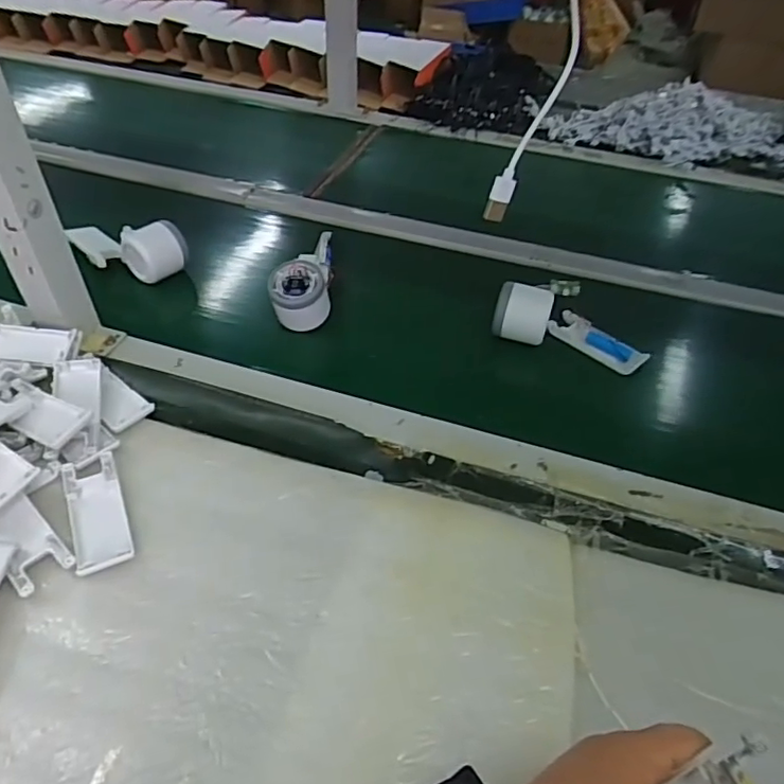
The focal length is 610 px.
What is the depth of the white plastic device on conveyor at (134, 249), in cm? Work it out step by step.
Endpoints: (71, 244), (182, 234)
Physical size ≈ 12.8 cm
Size in pixels = √((182 - 71)² + (244 - 234)²) = 111 px
Distance from the camera = focal length · physical size / size in pixels = 610 · 12.8 / 111 = 70.3 cm
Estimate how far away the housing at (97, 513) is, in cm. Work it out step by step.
Endpoints: (68, 463), (93, 574)
Physical size ≈ 8.7 cm
Size in pixels = √((93 - 68)² + (574 - 463)²) = 114 px
Distance from the camera = focal length · physical size / size in pixels = 610 · 8.7 / 114 = 46.6 cm
